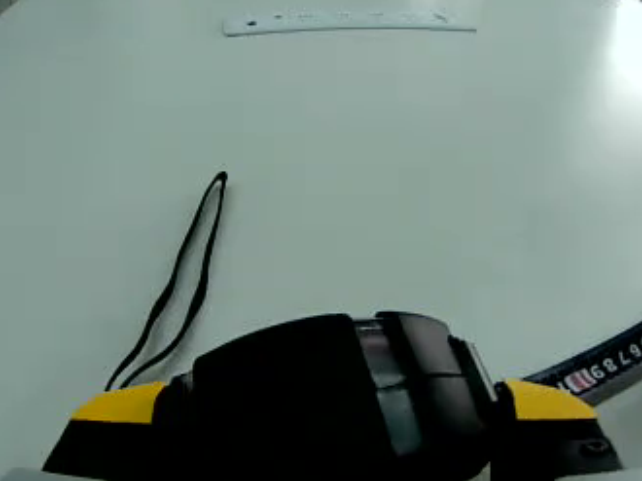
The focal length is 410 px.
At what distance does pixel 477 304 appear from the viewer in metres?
0.179

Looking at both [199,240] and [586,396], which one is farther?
[199,240]

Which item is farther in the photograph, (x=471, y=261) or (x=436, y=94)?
(x=436, y=94)

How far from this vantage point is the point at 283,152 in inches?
9.70

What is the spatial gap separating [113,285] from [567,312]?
0.221 metres

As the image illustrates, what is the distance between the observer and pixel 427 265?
0.194 meters

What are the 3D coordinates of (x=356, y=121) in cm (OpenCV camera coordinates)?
(2.4, -8.1, 27.2)

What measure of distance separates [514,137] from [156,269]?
254mm

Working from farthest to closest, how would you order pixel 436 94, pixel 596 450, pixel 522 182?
pixel 436 94 > pixel 522 182 > pixel 596 450

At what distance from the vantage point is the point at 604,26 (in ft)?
1.866

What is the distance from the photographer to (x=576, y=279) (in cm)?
18.9

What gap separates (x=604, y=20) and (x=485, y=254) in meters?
0.784

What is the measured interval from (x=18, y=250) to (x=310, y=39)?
12.42 inches

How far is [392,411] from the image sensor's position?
0.224ft

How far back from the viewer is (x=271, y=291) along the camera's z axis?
182 millimetres

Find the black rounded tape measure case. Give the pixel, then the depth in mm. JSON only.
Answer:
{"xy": [323, 476], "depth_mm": 67}

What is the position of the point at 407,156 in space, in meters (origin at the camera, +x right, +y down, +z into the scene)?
(0.054, -0.052, 0.248)

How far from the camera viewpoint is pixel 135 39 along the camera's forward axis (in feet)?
1.204
